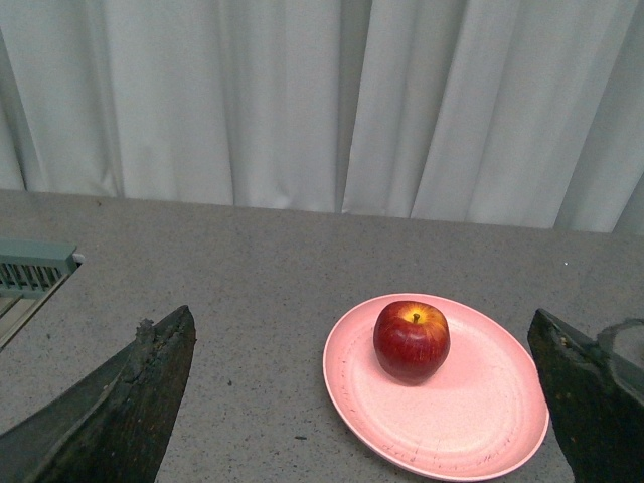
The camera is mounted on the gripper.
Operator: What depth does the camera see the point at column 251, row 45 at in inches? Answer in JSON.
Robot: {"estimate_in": 23.8}
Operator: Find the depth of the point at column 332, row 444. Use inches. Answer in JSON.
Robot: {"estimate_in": 14.5}
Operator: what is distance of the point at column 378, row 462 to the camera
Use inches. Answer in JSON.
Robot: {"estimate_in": 14.1}
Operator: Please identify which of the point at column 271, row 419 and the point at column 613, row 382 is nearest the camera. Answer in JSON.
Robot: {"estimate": "point at column 613, row 382"}
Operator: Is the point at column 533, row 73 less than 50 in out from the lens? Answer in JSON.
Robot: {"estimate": true}
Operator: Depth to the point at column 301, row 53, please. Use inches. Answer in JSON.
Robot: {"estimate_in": 23.7}
